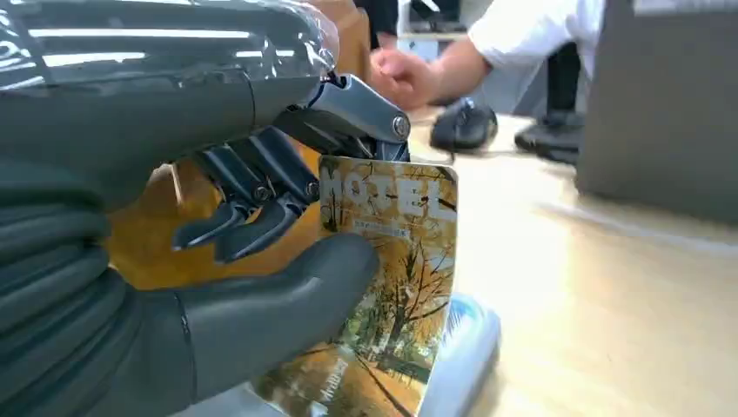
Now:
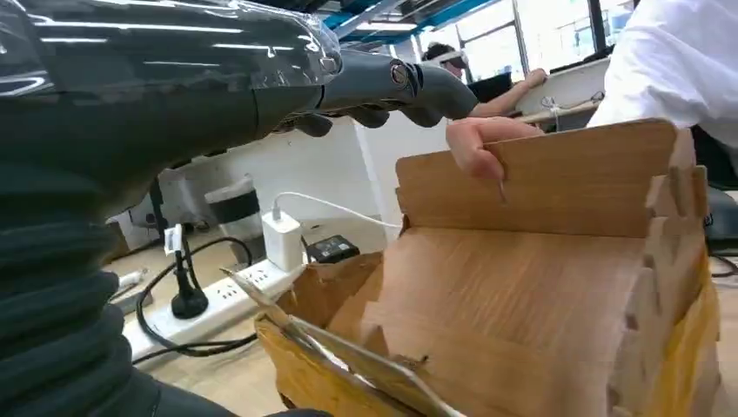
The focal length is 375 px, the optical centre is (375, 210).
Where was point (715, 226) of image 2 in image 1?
[465, 120]
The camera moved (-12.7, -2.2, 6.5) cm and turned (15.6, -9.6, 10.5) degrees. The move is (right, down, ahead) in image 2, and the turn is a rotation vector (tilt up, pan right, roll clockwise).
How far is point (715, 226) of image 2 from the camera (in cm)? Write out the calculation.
Same point in image 1: (465, 120)
Lens distortion: small
With the camera's turn undone = (465, 120) rotated by (-15.6, 9.6, -10.5) degrees = (521, 201)
Parallax in x = 521 − 715 = -194 px
Pixels from centre = 521 − 375 = 146 px
Depth = (focal length × move right − pixels from centre × move ahead) ÷ parallax = (375 × (-12.7) − 146 × 6.5) ÷ (-194) = (-4762.5 − 949) ÷ (-194) = -5711.5 ÷ (-194) = 29.4 cm
